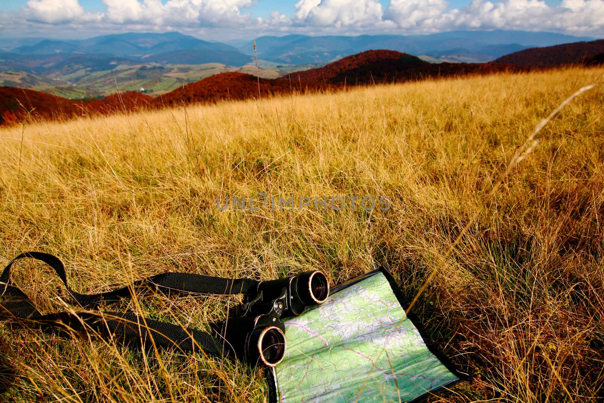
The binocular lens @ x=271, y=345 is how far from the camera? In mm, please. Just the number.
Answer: 416
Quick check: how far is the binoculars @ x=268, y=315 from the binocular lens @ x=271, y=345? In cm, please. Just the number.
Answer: 5.1
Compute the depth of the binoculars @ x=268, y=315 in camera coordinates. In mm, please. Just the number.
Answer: 461
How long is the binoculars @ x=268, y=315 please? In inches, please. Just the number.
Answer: 7.1
